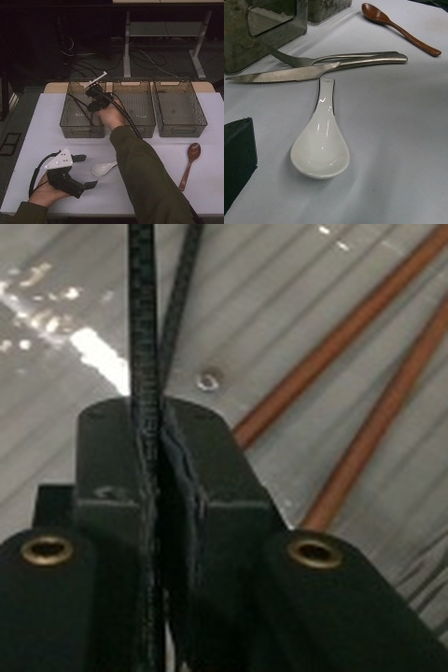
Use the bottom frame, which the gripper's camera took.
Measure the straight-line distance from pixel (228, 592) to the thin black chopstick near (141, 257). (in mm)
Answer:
Estimated: 54 mm.
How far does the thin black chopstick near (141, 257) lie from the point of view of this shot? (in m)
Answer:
It's 0.099 m away.
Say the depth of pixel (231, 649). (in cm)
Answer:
7.8 cm, roughly.
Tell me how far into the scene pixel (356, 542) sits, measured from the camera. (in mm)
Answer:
Around 187 mm.
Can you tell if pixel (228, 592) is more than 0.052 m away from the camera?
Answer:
Yes
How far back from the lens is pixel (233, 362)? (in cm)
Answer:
That's 20.0 cm.
